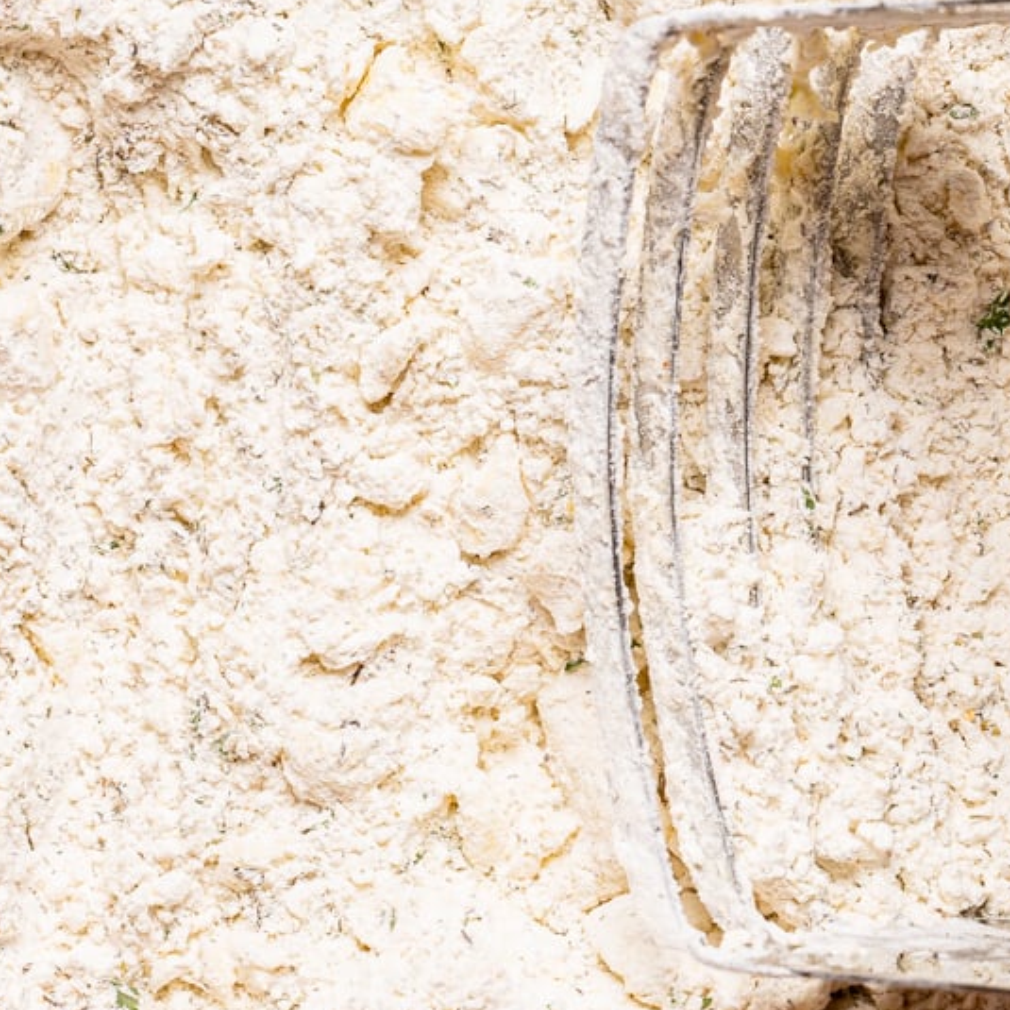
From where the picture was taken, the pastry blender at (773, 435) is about 0.39 meters away.
